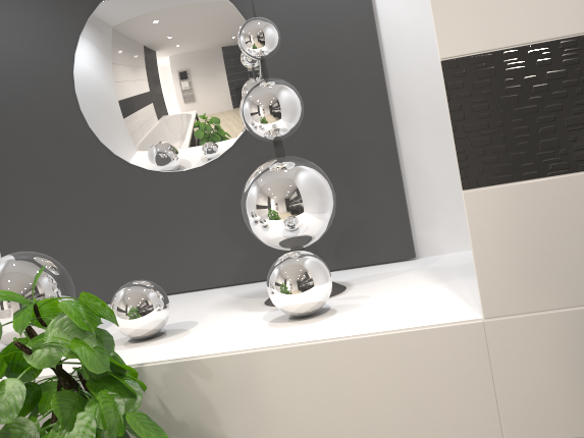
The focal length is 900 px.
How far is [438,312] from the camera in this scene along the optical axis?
2050 millimetres

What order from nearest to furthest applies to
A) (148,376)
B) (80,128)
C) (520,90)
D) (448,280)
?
(520,90) < (148,376) < (448,280) < (80,128)

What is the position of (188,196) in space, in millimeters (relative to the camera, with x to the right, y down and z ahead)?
(-328, -74, 2901)

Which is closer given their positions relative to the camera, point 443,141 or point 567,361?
point 567,361

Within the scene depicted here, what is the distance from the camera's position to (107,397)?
1842mm

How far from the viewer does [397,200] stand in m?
2.75

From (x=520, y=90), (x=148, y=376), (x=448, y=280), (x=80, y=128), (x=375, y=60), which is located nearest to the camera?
(x=520, y=90)

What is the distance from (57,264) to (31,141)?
64 cm

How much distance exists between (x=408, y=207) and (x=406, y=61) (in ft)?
1.47

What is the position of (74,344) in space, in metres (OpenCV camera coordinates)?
(-0.42, 0.25, 1.83)

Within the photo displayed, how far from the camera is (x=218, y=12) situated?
9.10 ft

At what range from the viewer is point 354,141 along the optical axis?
275cm

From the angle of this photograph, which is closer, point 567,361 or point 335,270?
point 567,361

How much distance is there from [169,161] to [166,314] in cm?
69

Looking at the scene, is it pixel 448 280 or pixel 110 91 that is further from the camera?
pixel 110 91

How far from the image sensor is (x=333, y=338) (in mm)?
2004

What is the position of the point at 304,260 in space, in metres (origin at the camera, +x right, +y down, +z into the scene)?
(0.03, 0.10, 2.22)

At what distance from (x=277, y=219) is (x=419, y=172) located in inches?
22.5

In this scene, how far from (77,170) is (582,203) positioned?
173cm

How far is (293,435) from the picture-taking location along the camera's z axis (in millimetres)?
2055

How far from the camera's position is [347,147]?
9.06 ft

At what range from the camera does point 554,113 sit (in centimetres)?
182

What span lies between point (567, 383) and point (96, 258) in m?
1.66
